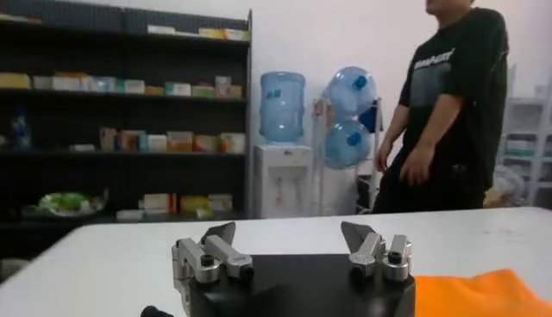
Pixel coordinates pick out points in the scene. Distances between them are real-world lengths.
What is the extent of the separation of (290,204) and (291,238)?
1098mm

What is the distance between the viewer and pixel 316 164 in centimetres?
187.9

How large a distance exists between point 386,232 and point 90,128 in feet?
5.743

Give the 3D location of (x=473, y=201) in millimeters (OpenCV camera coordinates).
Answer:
(654, 134, 940)

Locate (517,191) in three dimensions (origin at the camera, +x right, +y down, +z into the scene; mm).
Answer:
(1854, 236, 2171)

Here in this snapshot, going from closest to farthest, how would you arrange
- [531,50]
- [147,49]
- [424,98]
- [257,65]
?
[424,98]
[147,49]
[257,65]
[531,50]

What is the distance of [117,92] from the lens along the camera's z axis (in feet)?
4.859

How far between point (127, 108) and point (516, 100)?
2.846 meters

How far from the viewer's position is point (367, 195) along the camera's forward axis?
6.318 ft

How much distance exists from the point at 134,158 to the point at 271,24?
1205mm

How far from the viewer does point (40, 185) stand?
1631mm

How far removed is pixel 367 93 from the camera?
154.6 centimetres

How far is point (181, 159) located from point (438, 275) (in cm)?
160.2

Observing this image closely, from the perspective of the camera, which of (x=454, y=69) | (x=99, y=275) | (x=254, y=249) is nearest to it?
(x=99, y=275)

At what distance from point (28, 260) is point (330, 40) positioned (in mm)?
2235

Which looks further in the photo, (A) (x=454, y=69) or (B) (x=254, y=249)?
(A) (x=454, y=69)

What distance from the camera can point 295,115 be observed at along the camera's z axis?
5.364 ft

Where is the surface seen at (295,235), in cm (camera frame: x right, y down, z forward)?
(3.4, 15.0, 57.2)

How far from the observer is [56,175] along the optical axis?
1641mm

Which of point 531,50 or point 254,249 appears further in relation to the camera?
point 531,50

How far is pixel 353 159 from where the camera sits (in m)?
1.656

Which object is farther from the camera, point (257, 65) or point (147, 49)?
point (257, 65)

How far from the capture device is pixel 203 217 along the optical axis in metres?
1.613
